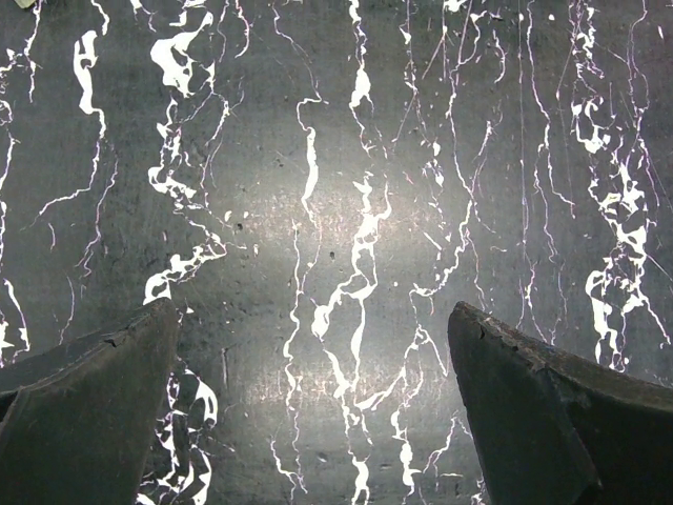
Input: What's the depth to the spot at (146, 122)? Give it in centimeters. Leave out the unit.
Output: 28.3
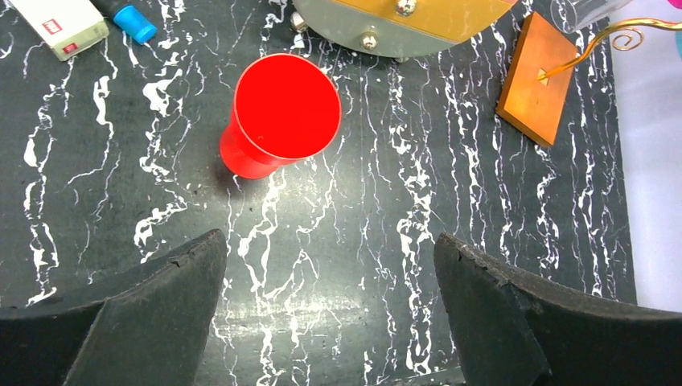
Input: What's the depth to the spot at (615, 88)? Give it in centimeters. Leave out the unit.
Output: 71.3
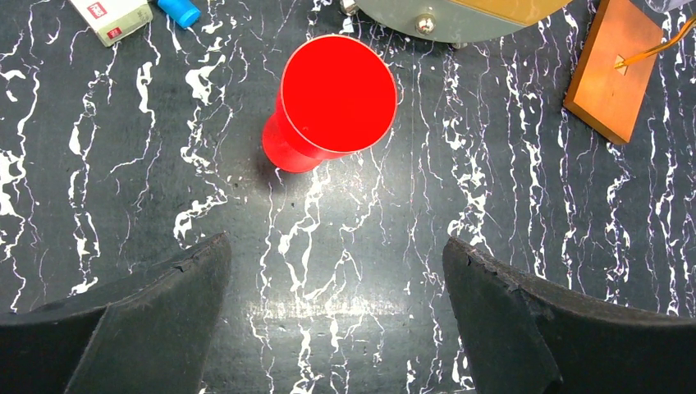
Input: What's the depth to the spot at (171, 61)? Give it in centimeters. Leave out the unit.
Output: 36.6
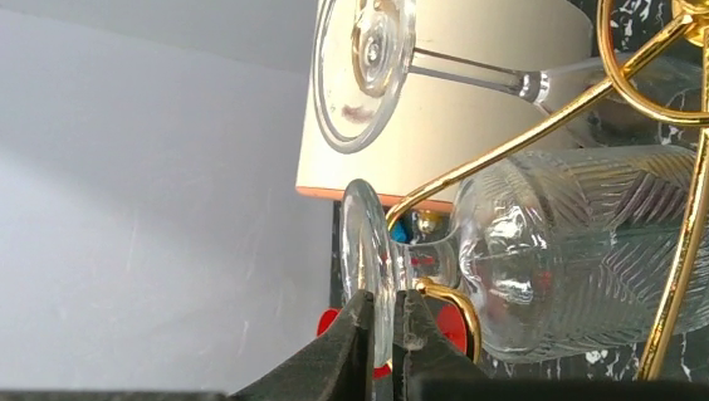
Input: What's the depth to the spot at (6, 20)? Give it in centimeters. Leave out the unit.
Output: 83.1
